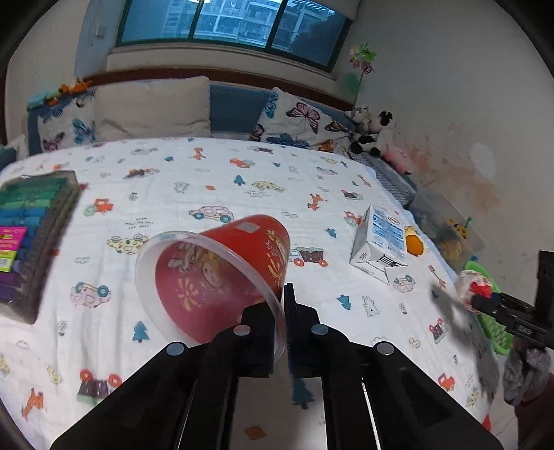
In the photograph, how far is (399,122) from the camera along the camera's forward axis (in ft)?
3.690

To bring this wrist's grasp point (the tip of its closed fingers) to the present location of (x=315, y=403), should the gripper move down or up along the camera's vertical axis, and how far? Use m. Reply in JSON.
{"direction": "down", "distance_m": 0.098}

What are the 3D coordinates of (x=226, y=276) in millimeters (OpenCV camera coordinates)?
(-32, 27, 137)

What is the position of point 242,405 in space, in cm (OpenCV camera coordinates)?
(-2.4, 12.3, 11.7)

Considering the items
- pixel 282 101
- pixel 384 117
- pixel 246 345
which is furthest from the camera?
pixel 384 117

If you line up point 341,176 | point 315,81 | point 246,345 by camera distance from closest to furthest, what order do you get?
1. point 246,345
2. point 341,176
3. point 315,81

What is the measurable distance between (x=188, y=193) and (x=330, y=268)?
20.4 cm

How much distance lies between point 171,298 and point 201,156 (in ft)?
0.959

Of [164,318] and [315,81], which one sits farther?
[315,81]

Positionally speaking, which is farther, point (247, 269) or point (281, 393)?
point (281, 393)

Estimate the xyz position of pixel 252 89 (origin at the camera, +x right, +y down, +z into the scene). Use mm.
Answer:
(-134, -819, 985)

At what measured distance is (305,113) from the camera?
3.373ft

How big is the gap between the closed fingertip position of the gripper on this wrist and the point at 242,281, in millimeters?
23

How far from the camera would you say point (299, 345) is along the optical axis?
0.234 feet

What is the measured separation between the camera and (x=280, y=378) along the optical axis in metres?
0.140

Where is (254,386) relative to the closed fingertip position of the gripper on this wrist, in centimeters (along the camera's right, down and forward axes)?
(-1.6, 7.8, 0.0)

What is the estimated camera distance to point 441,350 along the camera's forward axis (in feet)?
0.606

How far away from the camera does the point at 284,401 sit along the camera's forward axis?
0.126 meters

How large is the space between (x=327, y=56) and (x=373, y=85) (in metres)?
0.704

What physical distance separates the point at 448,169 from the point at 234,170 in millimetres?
1203

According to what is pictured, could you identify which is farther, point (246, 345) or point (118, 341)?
point (118, 341)

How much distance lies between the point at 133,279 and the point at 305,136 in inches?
43.73

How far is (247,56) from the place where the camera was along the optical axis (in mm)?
1263

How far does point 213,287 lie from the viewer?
136mm

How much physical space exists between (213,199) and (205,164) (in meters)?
0.098

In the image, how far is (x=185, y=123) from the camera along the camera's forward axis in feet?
2.683

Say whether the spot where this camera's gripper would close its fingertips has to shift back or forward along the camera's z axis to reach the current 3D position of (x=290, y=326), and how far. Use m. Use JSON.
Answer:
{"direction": "back", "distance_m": 0.050}
